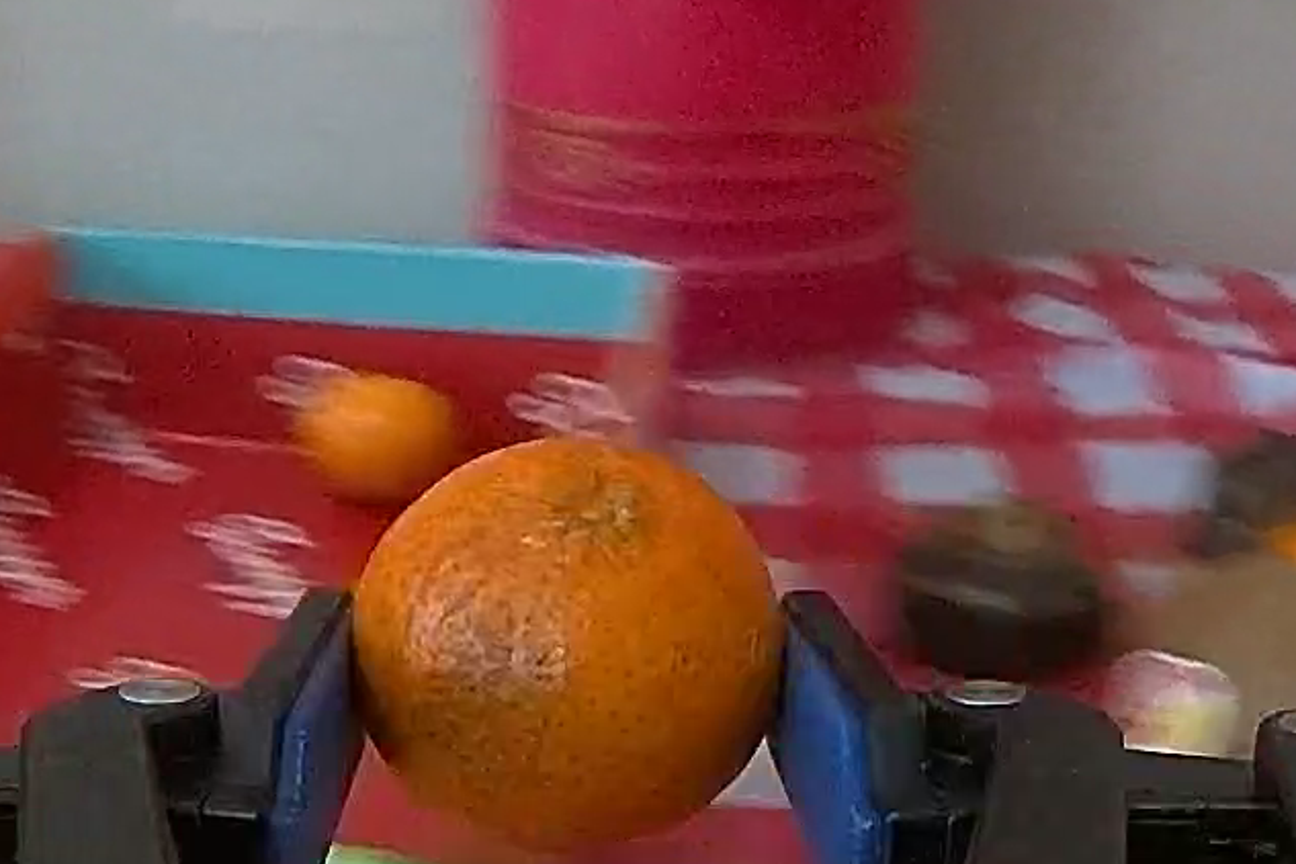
To grasp the big orange located at <566, 621>, what opening width is needed?
=> 3.6 cm
